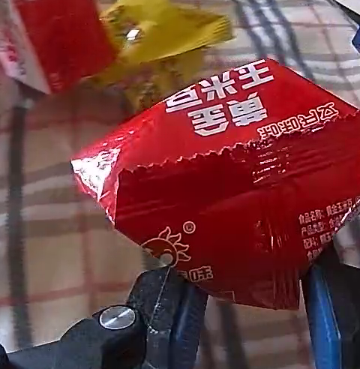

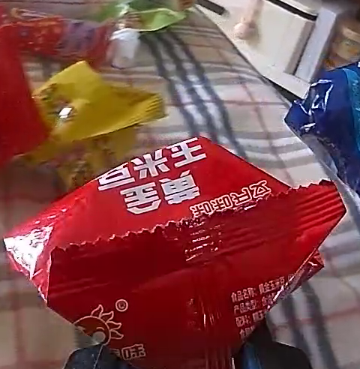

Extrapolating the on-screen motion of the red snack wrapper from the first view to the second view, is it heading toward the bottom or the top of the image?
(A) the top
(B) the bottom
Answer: B
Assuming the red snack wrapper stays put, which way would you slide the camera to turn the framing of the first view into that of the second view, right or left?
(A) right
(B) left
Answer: A
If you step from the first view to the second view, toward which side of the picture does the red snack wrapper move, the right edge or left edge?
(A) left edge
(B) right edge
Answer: A
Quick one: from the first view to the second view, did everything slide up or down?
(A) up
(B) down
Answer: B
